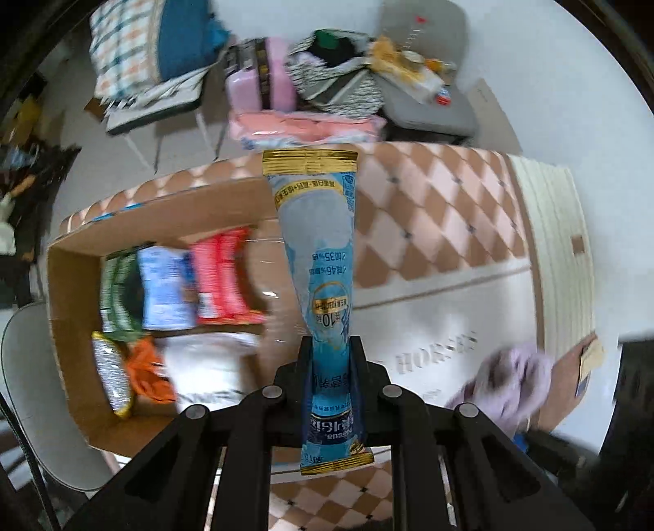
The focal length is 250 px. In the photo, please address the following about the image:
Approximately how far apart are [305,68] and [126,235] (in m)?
0.809

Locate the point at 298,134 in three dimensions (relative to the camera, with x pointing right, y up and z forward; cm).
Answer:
(-10.4, 48.7, 75.1)

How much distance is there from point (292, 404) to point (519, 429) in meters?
0.572

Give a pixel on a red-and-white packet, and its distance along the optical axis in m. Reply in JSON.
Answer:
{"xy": [223, 282], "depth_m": 0.254}

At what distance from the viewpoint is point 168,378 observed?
0.809ft

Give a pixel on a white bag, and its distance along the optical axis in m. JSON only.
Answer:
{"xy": [209, 368], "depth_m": 0.232}

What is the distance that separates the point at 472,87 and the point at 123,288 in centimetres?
129.1

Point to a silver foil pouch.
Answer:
(108, 376)

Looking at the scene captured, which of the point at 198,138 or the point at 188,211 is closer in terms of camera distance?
the point at 188,211

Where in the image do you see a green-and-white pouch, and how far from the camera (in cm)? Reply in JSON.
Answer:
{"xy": [119, 294], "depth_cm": 22.2}

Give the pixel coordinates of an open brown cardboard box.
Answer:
(74, 327)

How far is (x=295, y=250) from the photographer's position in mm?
101

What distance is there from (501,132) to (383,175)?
78.7 centimetres

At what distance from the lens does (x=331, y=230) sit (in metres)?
0.099

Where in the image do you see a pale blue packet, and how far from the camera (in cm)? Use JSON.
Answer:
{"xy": [166, 292], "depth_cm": 24.3}

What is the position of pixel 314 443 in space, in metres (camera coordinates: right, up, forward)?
(-0.008, -0.086, 0.109)

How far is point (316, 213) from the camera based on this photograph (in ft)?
0.326

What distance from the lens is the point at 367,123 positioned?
77.7 cm

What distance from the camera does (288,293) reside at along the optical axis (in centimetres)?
30.7

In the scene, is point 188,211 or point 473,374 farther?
point 473,374

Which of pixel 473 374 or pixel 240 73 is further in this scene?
pixel 240 73

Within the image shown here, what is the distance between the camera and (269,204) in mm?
267

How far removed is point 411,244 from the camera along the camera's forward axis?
0.340 metres
